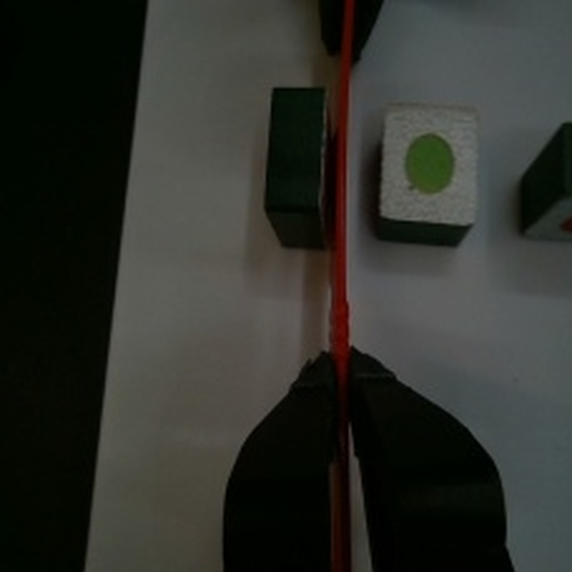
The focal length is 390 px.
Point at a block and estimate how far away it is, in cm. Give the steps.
Pixel: (430, 154)
Endpoints: (383, 172), (475, 178)
Size in pixels = sqrt((475 - 383)**2 + (178 - 172)**2) = 92 px
Physical size ~ 3.3 cm
Distance = focal length * physical size / size in pixels = 390 * 3.3 / 92 = 14.0 cm
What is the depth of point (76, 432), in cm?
16.9
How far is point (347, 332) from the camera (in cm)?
12.9
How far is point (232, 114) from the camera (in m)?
0.179
